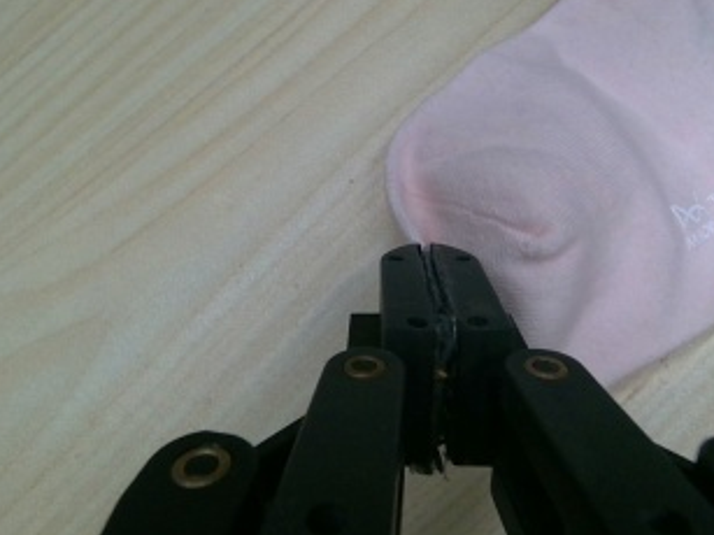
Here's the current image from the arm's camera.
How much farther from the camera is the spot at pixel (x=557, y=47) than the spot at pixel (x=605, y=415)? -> 1.8 inches
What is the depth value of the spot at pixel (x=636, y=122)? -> 3.8 inches
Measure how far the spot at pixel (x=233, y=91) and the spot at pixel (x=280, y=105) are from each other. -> 0.6 inches
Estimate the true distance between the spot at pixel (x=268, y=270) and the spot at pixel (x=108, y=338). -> 1.7 inches
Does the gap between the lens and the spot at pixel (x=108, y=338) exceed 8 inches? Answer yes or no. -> no
